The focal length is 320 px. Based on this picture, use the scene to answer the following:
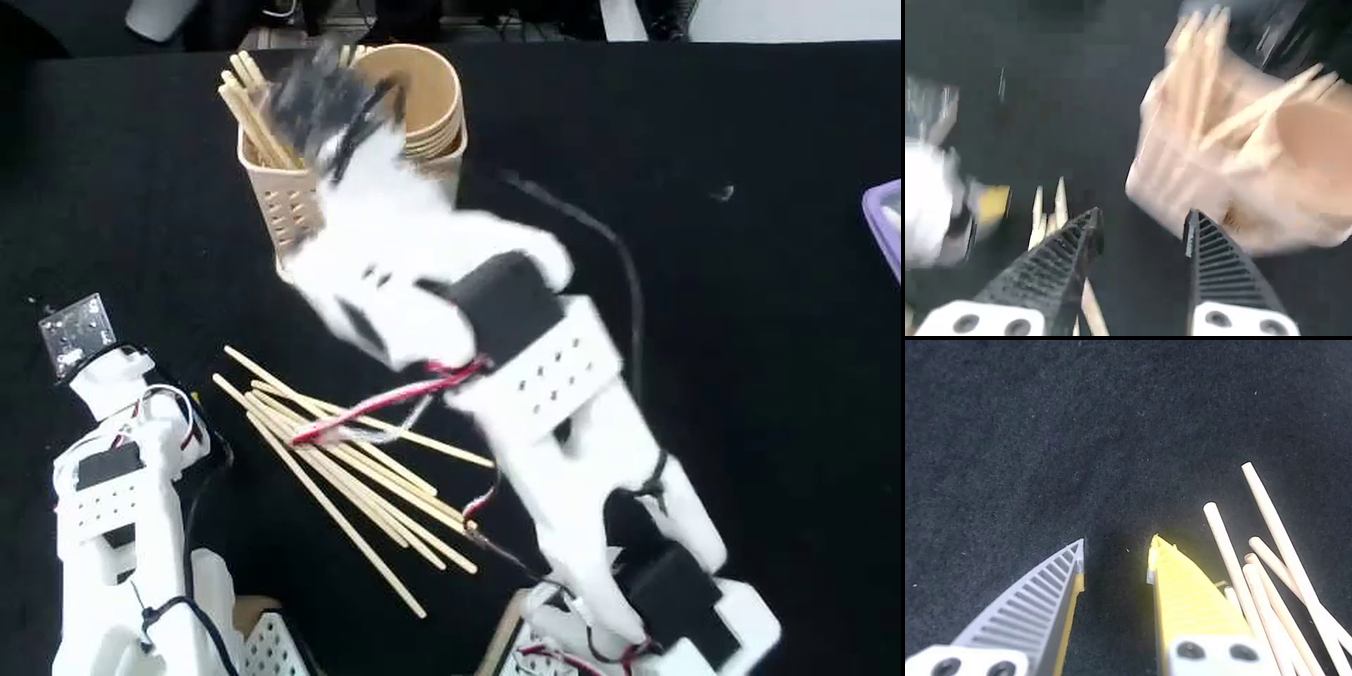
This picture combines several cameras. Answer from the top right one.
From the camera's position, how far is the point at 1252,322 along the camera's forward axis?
2.85 inches

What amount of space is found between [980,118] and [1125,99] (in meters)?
0.155

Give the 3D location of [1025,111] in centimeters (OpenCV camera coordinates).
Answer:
(-10.6, -5.5, 33.9)

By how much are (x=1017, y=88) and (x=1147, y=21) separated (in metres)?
0.176

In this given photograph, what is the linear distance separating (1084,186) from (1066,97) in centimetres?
10.1

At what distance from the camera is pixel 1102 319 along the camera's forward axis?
0.944 ft

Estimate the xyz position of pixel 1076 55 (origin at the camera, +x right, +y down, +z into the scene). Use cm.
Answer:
(-5.5, -12.4, 36.7)

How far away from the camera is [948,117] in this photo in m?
0.332

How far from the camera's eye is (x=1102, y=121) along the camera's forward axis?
1.121 ft

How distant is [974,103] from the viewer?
0.337 metres

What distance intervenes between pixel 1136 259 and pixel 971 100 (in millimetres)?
237

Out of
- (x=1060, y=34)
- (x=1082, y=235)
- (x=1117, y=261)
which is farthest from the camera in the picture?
(x=1060, y=34)

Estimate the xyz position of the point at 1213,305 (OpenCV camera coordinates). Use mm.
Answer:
(21, 34, 77)

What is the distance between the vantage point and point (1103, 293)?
0.294 meters

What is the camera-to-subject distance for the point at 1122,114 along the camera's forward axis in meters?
0.346

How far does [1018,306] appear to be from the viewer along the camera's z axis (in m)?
0.079

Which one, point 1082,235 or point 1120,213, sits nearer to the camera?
point 1082,235

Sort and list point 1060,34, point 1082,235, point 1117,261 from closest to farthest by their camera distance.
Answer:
point 1082,235 < point 1117,261 < point 1060,34

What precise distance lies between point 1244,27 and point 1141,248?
1.008ft

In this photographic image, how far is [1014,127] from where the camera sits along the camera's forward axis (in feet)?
1.092

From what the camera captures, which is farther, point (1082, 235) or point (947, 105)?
point (947, 105)

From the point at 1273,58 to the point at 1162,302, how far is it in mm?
316
